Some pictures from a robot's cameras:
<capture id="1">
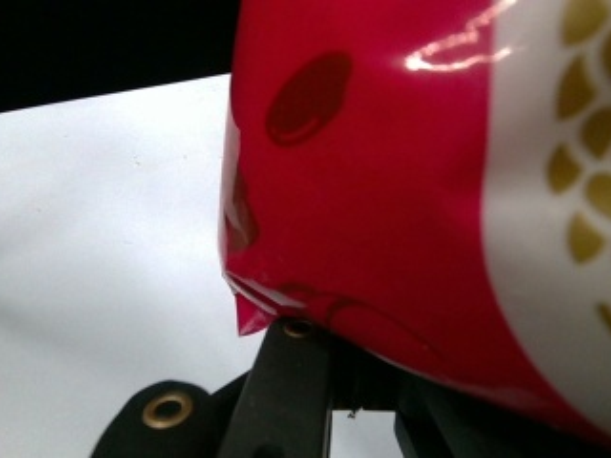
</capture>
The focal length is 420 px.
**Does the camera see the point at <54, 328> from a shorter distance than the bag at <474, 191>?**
nope

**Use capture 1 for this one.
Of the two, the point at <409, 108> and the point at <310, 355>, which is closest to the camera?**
the point at <409, 108>

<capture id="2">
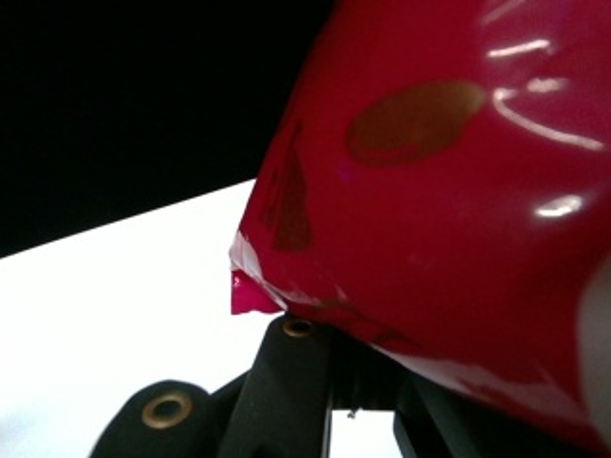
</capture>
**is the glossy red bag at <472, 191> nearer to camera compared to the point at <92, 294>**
yep

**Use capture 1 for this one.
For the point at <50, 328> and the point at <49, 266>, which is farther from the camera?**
the point at <49, 266>

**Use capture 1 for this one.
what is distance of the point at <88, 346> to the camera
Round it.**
around 18 cm

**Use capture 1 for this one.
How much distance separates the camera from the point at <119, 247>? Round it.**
around 22 cm

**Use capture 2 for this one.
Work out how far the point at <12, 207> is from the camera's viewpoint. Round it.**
around 72 cm

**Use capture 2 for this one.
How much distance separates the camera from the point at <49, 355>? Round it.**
around 25 cm

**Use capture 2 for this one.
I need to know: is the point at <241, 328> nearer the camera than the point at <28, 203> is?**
yep

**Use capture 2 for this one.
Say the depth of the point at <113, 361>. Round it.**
around 24 cm

